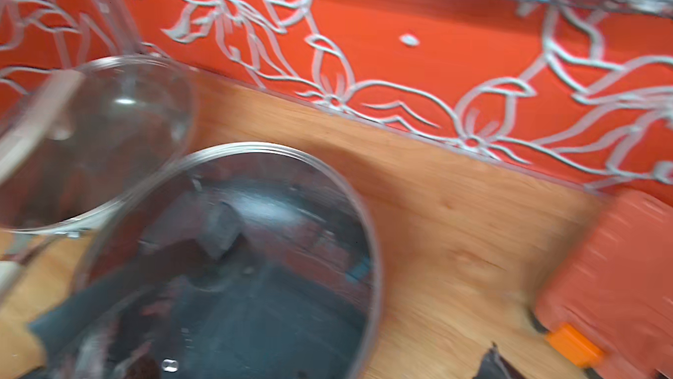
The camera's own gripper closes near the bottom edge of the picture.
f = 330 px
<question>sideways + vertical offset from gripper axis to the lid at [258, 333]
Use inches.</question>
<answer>Left: 2.2 inches, down: 6.1 inches</answer>
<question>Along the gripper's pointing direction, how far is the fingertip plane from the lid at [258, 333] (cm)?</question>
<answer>14.4 centimetres</answer>
